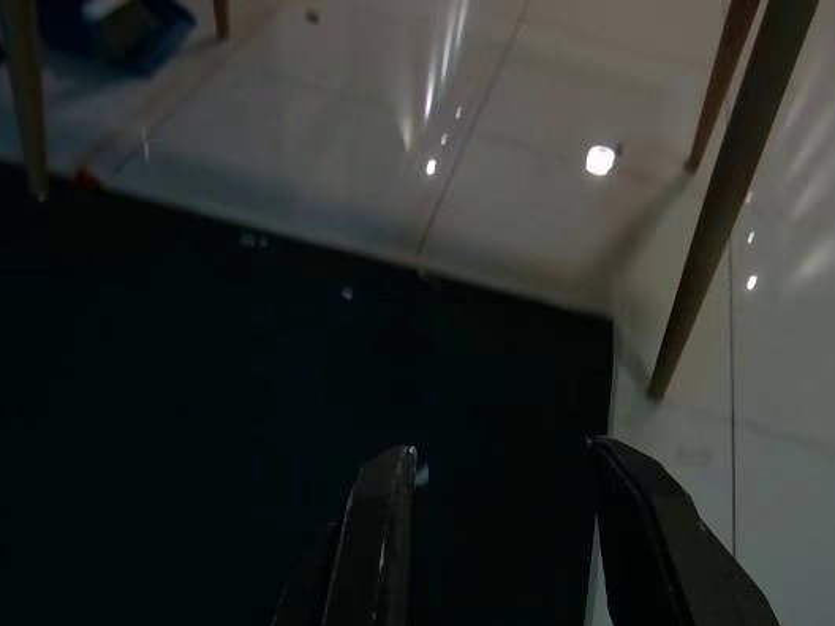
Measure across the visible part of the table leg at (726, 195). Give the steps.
Actual span ≈ 4.5 cm
Edges: (708, 189), (743, 202)
Span in the image = √((743 − 708)² + (202 − 189)²) = 37 px
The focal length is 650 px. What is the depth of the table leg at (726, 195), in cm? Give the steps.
Depth = focal length × actual span / span in the image = 650 × 4.5 / 37 = 79.1 cm
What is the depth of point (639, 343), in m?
1.07
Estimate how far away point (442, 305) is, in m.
1.06
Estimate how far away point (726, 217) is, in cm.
80.5
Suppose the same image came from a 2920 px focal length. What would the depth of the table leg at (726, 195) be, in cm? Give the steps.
Depth = focal length × actual span / span in the image = 2920 × 4.5 / 37 = 355.1 cm
